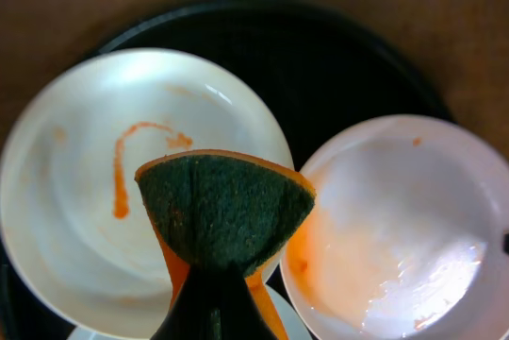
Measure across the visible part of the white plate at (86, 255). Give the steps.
True size ≈ 18.3 cm
Opposite edges: (31, 289), (218, 67)
Size in pixels = √((218 - 31)² + (289 - 67)²) = 290 px
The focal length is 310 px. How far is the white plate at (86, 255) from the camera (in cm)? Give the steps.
Depth = focal length × true size / size in pixels = 310 × 18.3 / 290 = 19.6 cm
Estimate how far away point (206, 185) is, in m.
0.091
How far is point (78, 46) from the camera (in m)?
0.233
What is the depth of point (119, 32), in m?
0.216
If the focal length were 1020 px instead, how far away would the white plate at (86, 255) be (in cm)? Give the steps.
Depth = focal length × true size / size in pixels = 1020 × 18.3 / 290 = 64.4 cm
